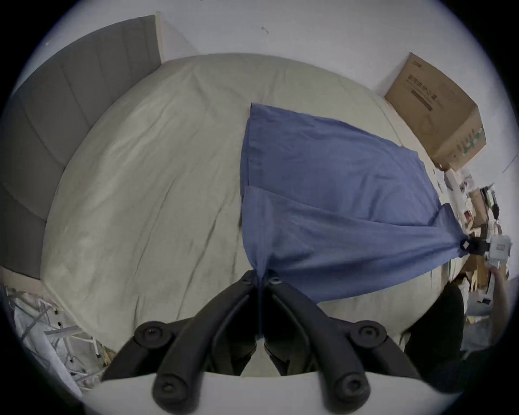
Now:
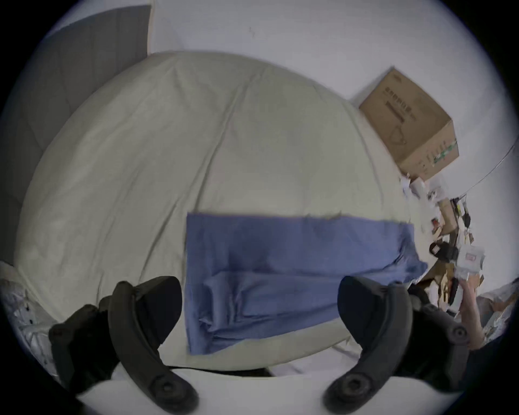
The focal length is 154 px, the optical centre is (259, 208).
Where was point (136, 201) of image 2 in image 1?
[172, 215]
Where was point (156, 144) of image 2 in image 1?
[188, 153]
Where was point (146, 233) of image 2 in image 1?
[187, 249]
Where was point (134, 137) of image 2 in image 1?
[163, 147]
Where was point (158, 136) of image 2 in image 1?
[189, 144]
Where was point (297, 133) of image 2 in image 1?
[333, 131]
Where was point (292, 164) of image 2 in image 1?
[333, 165]
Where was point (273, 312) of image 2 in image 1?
hidden
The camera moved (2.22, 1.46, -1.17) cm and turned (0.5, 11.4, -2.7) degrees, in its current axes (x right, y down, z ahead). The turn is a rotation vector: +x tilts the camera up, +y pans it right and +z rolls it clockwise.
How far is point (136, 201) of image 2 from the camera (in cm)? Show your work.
Match in image 1: (172, 215)
Lens distortion: too large to triangulate
Estimated depth ≈ 17.0 cm
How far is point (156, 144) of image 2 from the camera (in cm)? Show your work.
Match in image 1: (188, 153)
Lens distortion: too large to triangulate
Estimated depth ≈ 21.2 cm
